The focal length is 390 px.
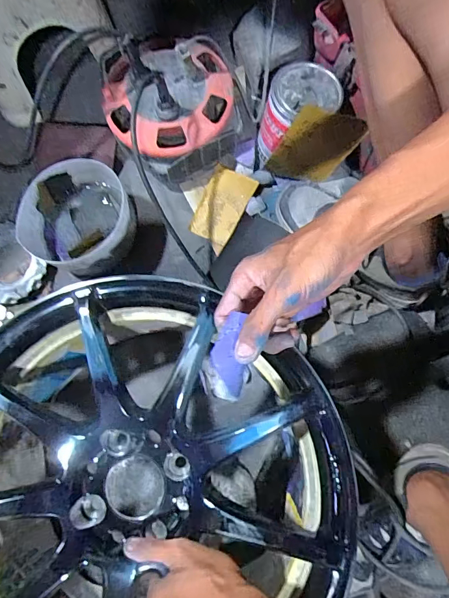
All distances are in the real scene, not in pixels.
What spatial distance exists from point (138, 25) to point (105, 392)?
2.386 ft

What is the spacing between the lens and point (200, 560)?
34.4cm

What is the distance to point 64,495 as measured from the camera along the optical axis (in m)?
0.391

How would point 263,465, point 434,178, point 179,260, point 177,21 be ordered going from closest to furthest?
point 434,178, point 263,465, point 179,260, point 177,21

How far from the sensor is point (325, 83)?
56.1 cm

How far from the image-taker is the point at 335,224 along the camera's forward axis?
0.292 m

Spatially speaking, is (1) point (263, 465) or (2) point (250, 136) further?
(2) point (250, 136)

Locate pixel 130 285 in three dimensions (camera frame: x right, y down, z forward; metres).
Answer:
(-0.102, -0.014, 0.420)

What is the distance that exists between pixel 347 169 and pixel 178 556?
598 mm

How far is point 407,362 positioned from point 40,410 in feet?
1.621

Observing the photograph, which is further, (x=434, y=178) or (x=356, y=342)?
(x=356, y=342)

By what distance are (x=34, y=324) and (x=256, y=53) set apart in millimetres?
510

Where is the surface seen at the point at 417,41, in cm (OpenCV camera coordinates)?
(17.2, -23.0, 34.7)

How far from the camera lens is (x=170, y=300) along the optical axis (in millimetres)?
428

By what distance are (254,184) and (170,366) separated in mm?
318

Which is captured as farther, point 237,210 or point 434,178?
point 237,210

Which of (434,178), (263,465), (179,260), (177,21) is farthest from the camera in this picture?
(177,21)

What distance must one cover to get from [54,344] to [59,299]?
0.062m

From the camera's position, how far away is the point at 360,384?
57.1cm

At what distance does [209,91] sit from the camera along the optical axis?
57.7 centimetres

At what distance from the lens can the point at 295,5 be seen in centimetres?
55.5

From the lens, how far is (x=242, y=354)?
303mm

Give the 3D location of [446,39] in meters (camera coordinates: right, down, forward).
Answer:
(0.189, -0.222, 0.332)
